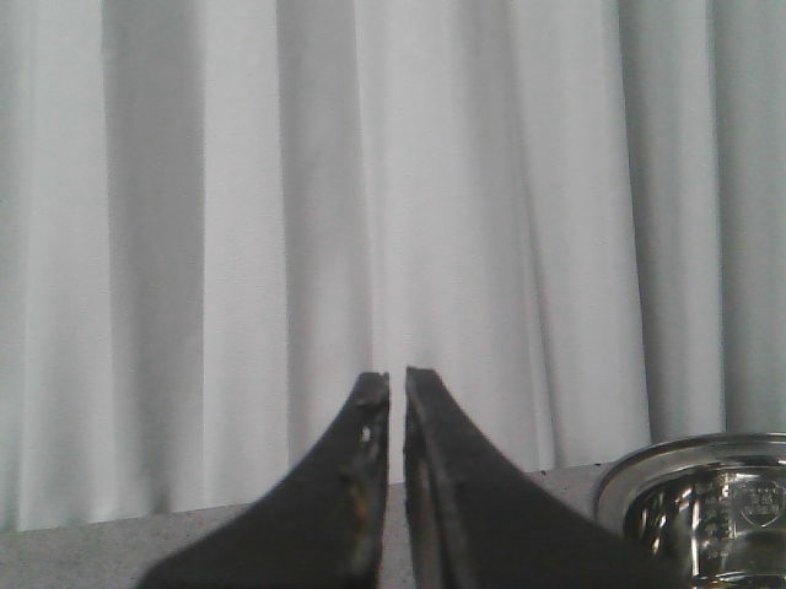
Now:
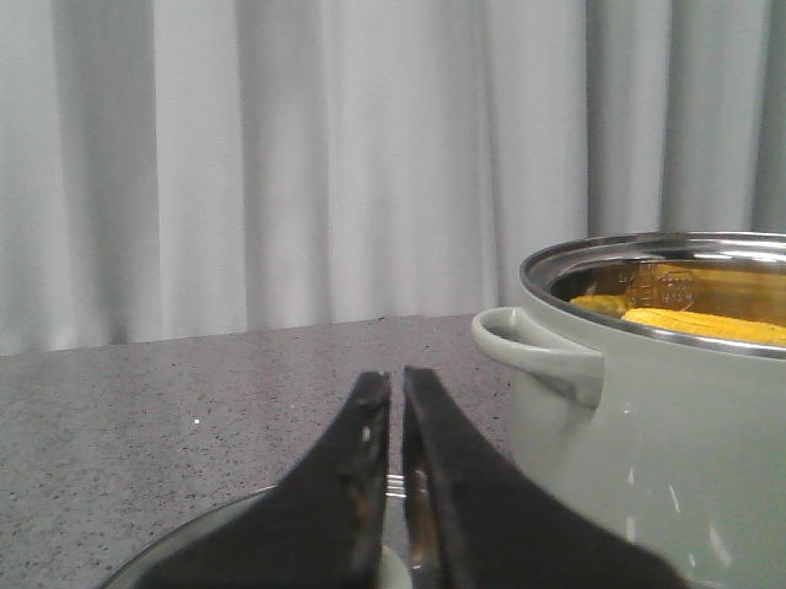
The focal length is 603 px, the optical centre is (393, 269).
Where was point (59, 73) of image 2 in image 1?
[113, 249]
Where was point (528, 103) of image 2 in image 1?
[574, 253]
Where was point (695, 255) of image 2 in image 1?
[779, 461]
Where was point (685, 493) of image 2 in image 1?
out of view
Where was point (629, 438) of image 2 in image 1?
out of view
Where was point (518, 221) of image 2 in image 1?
[571, 371]
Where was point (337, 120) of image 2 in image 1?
[380, 277]
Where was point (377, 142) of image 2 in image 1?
[421, 298]
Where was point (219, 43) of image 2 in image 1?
[265, 213]
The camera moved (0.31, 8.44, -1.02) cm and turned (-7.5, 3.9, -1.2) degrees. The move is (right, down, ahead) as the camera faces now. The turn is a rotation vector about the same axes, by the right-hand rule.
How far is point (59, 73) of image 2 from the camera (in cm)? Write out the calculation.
Same point in image 1: (113, 249)
Lens distortion: small
Without the rotation = (113, 249) rotated by (7.5, -3.9, 1.2) degrees = (58, 160)
Parallax in y = 160 - 73 = 87 px
Pixels from centre = 160 - 269 = -109 px
Depth = (focal length · move down - pixels from centre · move ahead) / parallax = (603 · 8.44 - (-109) · (-1.02)) / 87 = (5089.32 - 111.18) / 87 = 4978.14 / 87 = 57.2 cm
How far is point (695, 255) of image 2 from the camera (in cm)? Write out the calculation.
Same point in image 1: (779, 461)
Lens distortion: small
Without the rotation = (779, 461) rotated by (7.5, -3.9, 1.2) degrees = (709, 378)
Parallax in y = 378 - 255 = 123 px
Pixels from centre = 378 - 269 = 109 px
Depth = (focal length · move down - pixels from centre · move ahead) / parallax = (603 · 8.44 - 109 · (-1.02)) / 123 = (5089.32 - (-111.18)) / 123 = 5200.5 / 123 = 42.3 cm
